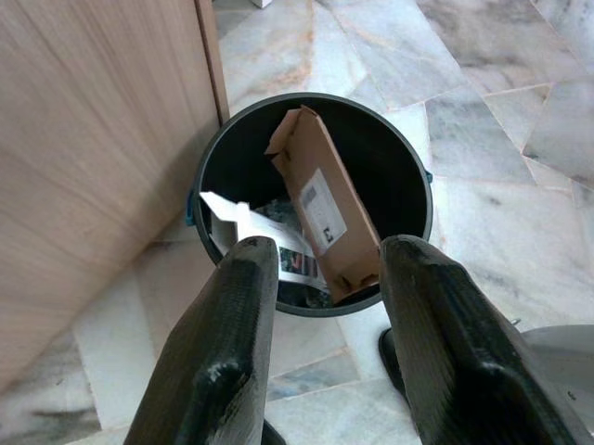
Query: Point to the box.
Result: column 319, row 209
Query: Less than 300 mm from the camera: is that where point column 263, row 73 is? True or false?
Result: False
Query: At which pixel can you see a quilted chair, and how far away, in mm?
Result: I don't see any quilted chair in this image.
Query: Tell me: point column 458, row 295 or point column 329, row 57, which is nearer the camera? Tell me briefly.
Result: Should be point column 458, row 295.
Query: Find the bin. Give the pixel, then the depth in mm.
Result: column 419, row 168, 480 mm
